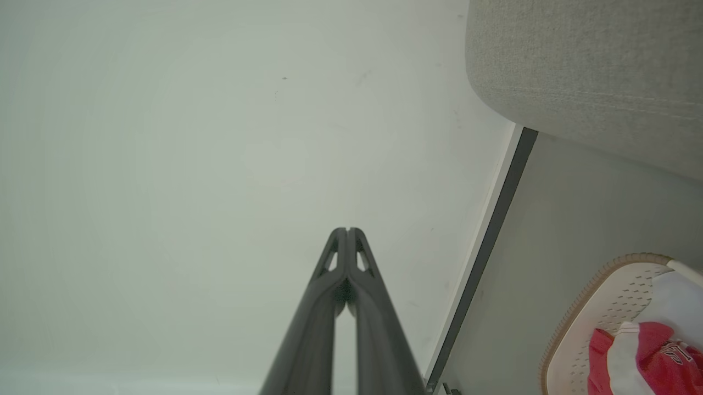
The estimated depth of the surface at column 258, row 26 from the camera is 50.5 centimetres.
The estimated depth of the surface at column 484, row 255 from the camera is 77.0 centimetres.
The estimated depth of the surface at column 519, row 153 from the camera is 63.7 centimetres.
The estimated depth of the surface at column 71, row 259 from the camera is 70.5 centimetres.
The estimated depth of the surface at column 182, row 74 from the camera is 53.3 centimetres.
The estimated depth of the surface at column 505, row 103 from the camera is 29.5 centimetres.
